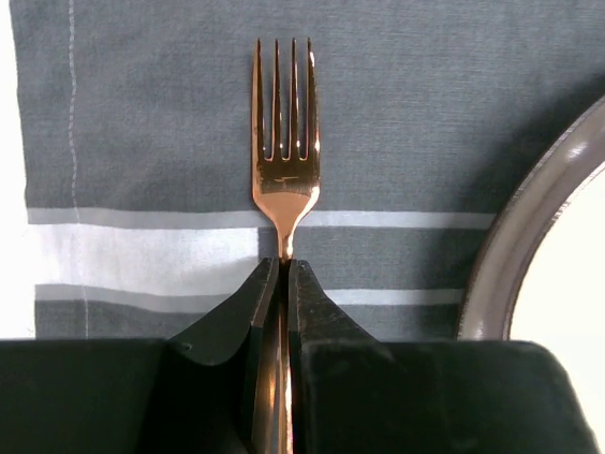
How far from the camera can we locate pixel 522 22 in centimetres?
14.4

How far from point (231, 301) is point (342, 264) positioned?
6.5cm

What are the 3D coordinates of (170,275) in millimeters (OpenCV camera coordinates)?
(-49, 18, 156)

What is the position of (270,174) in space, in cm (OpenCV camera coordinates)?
(-1.1, -1.8, 14.6)

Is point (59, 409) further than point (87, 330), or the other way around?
point (87, 330)

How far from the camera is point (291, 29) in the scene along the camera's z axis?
14.1 cm

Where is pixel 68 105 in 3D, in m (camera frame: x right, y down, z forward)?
(-0.083, -0.043, 0.147)

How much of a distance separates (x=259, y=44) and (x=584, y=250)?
14.2 cm

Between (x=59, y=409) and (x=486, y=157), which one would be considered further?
(x=486, y=157)

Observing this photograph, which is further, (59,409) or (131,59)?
(131,59)

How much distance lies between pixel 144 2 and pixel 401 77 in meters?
0.09

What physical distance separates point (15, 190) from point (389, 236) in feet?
0.47

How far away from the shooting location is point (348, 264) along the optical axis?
0.519ft

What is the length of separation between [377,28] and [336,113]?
31 mm

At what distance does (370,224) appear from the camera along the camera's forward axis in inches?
6.12

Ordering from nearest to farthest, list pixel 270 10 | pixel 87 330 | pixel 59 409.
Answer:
1. pixel 59 409
2. pixel 270 10
3. pixel 87 330

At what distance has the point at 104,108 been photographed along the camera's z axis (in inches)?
5.76

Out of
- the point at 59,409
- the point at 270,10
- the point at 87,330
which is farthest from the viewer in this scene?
the point at 87,330

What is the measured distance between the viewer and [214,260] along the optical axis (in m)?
0.15

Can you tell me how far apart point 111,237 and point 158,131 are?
0.04 m

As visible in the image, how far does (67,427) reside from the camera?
0.098ft

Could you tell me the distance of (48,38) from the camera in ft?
0.47

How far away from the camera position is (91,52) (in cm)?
14.3
